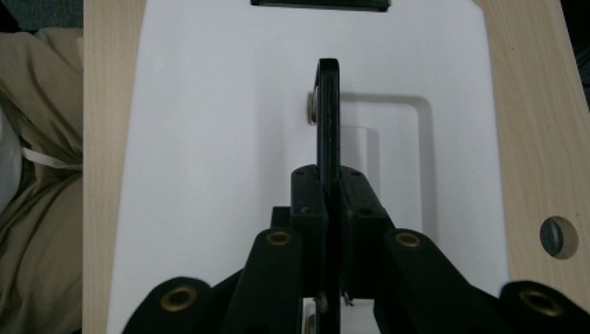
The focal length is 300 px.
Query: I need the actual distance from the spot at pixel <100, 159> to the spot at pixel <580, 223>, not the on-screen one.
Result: about 21.6 inches
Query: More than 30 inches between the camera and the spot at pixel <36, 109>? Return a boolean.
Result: false
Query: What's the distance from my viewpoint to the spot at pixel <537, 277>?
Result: about 13.4 inches
